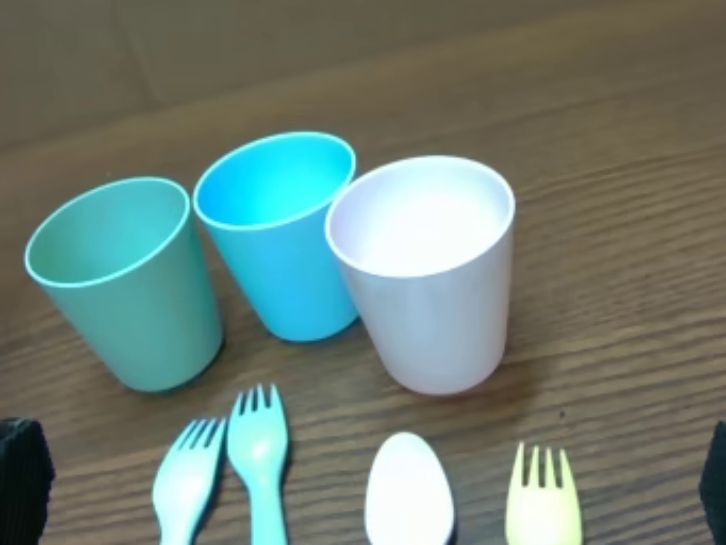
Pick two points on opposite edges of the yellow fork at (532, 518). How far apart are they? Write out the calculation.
True size ≈ 2.5 cm
Edges: (507, 518), (580, 518)
Size in pixels = 580 - 507 = 73 px
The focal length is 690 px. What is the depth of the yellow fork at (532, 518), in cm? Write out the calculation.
Depth = focal length · true size / size in pixels = 690 · 2.5 / 73 = 23.6 cm
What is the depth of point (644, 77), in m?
0.499
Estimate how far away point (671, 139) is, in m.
0.430
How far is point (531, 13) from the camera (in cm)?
62.4
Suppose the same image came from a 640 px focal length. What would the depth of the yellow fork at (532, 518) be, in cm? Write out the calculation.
Depth = focal length · true size / size in pixels = 640 · 2.5 / 73 = 21.9 cm
